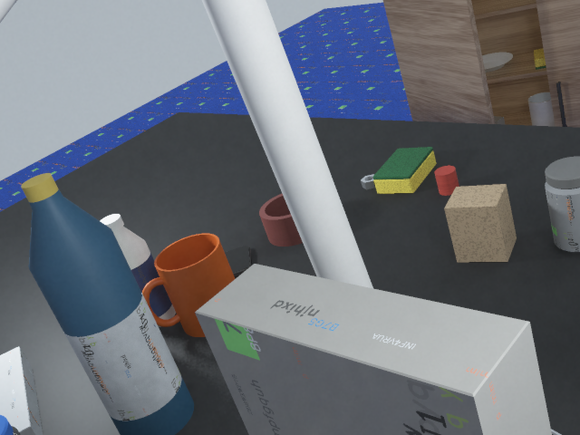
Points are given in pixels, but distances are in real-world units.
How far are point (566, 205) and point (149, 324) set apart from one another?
0.490m

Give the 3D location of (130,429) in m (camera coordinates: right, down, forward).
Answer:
(-0.172, 0.229, 0.794)

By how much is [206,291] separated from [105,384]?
0.203 meters

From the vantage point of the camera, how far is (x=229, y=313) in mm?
414

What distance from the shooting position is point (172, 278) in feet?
3.035

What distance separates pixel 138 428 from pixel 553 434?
1.397 feet

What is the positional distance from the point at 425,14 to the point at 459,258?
46.86 inches

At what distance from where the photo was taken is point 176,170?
61.80 inches

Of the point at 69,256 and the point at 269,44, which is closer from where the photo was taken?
the point at 269,44

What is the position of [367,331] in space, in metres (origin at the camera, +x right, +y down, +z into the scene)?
(0.038, 0.056, 0.359)

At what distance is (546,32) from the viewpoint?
1988mm

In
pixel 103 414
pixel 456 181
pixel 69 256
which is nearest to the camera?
pixel 69 256

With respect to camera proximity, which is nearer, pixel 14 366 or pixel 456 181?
pixel 14 366

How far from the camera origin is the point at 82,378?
3.167 feet

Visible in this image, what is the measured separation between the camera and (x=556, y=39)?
1.988m

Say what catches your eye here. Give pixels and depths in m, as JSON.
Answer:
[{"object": "bottle", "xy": [104, 314], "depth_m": 0.731}, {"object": "jar", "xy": [575, 205], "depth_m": 0.831}, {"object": "box", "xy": [481, 223], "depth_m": 0.884}]

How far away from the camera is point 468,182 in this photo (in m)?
1.114

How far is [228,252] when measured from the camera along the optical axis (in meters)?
1.137
